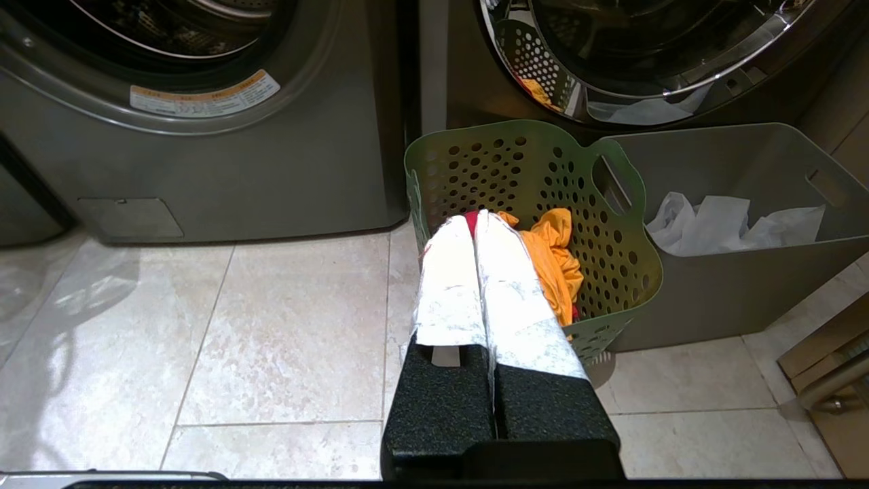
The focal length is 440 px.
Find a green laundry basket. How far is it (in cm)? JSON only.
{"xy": [514, 167], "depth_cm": 79.7}
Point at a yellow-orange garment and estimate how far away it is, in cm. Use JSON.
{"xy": [547, 238], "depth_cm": 73.4}
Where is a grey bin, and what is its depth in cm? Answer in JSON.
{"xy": [728, 291], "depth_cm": 66.6}
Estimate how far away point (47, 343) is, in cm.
80.4
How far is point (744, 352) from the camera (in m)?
0.833
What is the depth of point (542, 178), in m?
0.789
